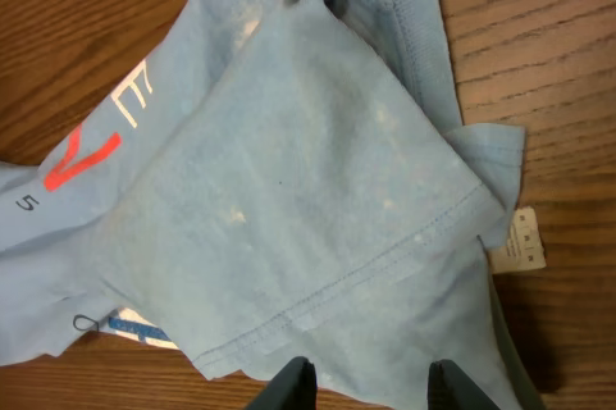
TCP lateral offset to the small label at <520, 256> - Right by 65 mm
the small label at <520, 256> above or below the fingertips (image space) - Above
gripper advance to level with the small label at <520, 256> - 88 mm
